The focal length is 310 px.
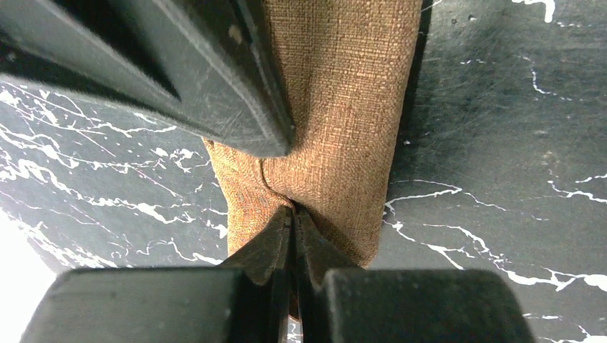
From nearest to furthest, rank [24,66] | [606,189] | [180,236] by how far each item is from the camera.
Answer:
[24,66] → [606,189] → [180,236]

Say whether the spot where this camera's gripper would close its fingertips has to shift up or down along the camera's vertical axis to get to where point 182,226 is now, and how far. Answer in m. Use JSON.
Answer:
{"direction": "down", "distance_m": 0.020}

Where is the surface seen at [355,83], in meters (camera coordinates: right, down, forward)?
(0.019, -0.029, 0.100)

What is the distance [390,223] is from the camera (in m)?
0.137

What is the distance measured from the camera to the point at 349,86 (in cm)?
10.0

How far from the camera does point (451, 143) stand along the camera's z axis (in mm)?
107

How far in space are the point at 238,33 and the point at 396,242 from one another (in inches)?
4.44

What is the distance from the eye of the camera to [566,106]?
3.42 inches

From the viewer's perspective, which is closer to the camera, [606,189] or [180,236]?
[606,189]

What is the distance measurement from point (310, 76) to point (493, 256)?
101 millimetres

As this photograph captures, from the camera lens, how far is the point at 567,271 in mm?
113

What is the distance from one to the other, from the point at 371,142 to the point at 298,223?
40 millimetres

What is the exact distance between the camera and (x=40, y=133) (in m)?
0.246

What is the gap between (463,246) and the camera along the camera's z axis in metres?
0.127

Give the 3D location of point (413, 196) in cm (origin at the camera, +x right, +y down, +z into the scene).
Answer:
(4.7, 0.9, 12.5)

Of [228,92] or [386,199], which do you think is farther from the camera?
[386,199]

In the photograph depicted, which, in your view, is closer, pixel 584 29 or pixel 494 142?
pixel 584 29

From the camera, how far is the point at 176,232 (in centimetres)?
23.2

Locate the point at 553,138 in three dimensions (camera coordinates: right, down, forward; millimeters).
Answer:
(77, -11, 92)

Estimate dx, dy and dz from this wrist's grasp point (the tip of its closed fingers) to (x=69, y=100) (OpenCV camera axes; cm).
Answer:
(-14.8, -6.6, 5.2)

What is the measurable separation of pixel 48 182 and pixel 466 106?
1.174 feet

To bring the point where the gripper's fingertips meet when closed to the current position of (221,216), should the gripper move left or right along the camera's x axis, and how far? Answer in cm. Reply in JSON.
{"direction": "left", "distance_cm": 4.5}

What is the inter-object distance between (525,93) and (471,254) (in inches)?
2.68

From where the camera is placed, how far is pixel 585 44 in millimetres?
79

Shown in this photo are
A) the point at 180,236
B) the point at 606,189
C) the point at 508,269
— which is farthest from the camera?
the point at 180,236

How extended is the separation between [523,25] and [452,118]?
0.101 ft

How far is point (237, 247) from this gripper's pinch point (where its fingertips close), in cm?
3.2
